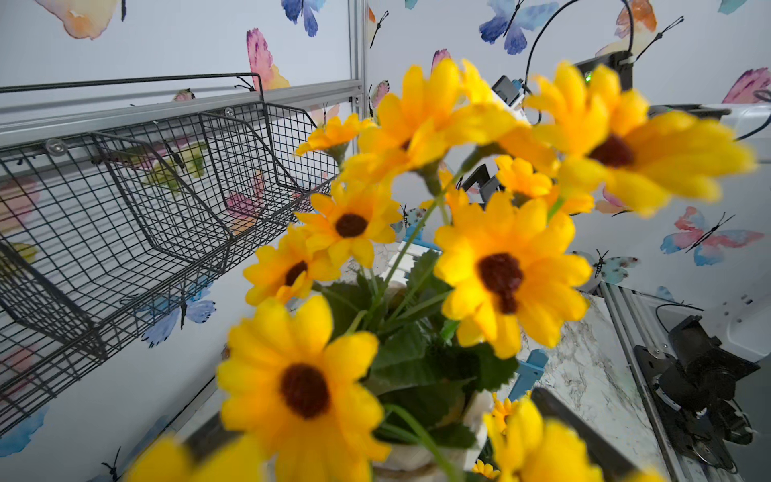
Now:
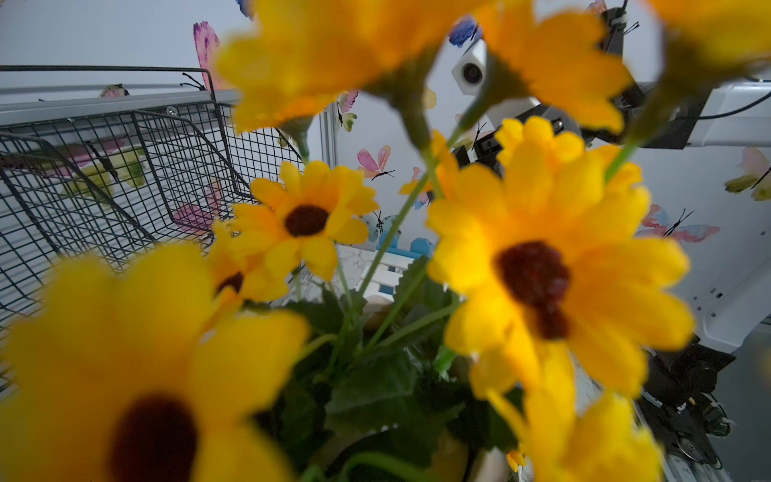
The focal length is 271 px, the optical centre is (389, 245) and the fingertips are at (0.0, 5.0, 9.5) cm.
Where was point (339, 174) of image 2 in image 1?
[373, 192]
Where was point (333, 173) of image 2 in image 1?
[368, 191]
